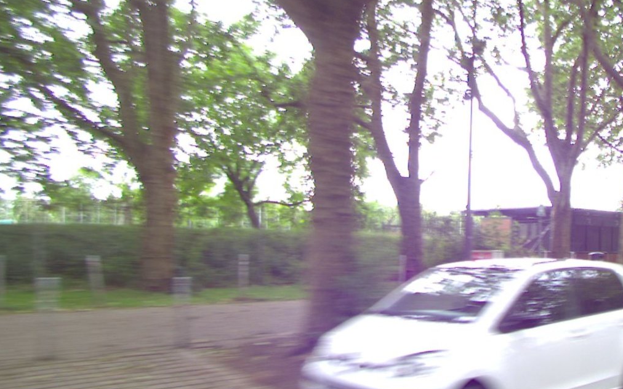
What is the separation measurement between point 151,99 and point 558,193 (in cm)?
1469

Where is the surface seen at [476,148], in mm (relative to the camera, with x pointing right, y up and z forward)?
(6362, 1763, 23128)

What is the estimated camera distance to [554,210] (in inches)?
846

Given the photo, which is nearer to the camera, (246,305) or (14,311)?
(14,311)

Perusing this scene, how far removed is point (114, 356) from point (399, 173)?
39.0 feet

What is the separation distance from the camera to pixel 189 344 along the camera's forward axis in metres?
8.35

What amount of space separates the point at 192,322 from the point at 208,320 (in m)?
0.30

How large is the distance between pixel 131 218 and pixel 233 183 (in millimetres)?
16526

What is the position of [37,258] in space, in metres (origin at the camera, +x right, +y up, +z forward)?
(-5.55, -1.31, 13.68)

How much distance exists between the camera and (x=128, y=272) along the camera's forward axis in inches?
610

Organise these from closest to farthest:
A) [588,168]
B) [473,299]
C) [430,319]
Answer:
[430,319] < [473,299] < [588,168]

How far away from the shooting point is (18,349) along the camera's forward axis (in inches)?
319

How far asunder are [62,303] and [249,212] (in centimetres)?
542

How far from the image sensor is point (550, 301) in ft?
18.2

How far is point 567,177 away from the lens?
20482mm

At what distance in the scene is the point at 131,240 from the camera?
14.7 m

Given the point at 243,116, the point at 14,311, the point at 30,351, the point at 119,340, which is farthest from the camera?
the point at 243,116

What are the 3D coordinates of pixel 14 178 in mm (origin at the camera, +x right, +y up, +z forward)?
(-12195, 573, 28204)

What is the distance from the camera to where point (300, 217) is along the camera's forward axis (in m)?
36.3

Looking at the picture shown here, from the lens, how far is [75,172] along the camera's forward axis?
2545 cm

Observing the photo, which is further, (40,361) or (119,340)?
(119,340)

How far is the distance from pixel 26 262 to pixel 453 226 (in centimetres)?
1206
